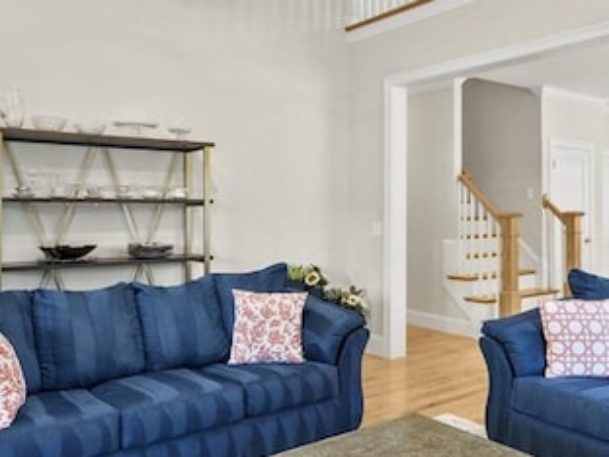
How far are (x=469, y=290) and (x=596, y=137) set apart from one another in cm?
311

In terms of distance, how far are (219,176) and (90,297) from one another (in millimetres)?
2059

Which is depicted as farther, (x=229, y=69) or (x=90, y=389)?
(x=229, y=69)

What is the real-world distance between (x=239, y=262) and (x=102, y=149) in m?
1.45

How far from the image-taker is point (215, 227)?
205 inches

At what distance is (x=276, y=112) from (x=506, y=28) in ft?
7.16

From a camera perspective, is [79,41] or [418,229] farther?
[418,229]

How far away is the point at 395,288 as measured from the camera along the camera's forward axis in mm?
5487

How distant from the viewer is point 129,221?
15.8 ft

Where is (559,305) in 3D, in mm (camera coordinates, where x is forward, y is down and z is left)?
(3151, 406, -1356)

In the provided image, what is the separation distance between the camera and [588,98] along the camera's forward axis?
737 centimetres

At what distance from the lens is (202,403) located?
2929 mm

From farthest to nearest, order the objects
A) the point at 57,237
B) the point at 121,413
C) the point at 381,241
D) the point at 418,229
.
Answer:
1. the point at 418,229
2. the point at 381,241
3. the point at 57,237
4. the point at 121,413

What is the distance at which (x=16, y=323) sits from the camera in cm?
311

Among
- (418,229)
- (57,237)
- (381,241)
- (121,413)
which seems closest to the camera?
(121,413)

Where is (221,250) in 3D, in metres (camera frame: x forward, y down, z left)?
(5.26, 0.18, 0.67)

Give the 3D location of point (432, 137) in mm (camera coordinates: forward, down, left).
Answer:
(6724, -1025, -1452)

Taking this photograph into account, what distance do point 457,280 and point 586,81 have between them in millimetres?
2743

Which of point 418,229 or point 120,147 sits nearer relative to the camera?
point 120,147

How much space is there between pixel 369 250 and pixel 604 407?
3128 mm

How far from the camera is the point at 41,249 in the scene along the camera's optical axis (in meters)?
4.43

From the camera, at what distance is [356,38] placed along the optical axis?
5.78 m

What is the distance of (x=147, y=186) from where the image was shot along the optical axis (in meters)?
4.84
